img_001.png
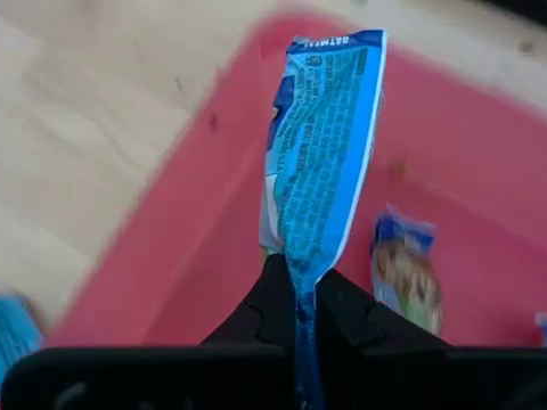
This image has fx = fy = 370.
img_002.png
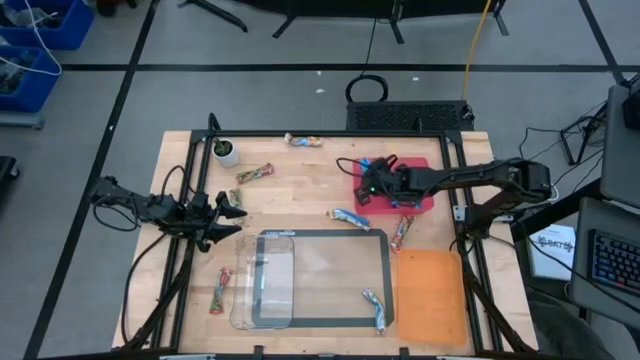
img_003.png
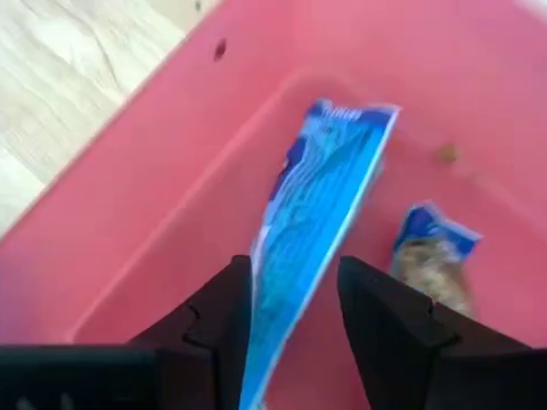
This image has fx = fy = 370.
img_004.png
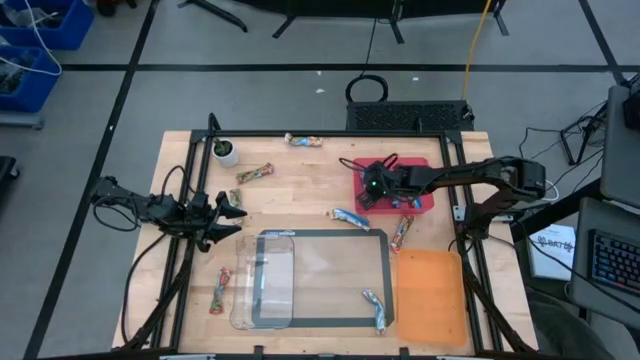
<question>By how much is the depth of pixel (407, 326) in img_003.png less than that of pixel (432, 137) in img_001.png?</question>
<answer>0.138 m</answer>
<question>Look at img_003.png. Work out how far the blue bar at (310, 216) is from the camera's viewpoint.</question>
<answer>roughly 0.118 m</answer>
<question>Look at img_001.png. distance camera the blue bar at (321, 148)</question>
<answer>roughly 0.102 m</answer>
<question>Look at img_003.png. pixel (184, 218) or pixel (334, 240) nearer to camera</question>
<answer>pixel (334, 240)</answer>
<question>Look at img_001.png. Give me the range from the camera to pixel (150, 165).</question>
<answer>roughly 0.198 m</answer>
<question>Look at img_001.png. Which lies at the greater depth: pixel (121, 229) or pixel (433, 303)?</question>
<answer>pixel (121, 229)</answer>
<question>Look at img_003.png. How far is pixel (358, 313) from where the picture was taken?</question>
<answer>roughly 0.090 m</answer>
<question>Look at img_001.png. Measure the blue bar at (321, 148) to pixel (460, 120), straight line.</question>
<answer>roughly 0.144 m</answer>
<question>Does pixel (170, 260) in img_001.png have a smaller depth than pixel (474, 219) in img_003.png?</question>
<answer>no</answer>
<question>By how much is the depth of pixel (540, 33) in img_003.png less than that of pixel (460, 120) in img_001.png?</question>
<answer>0.033 m</answer>
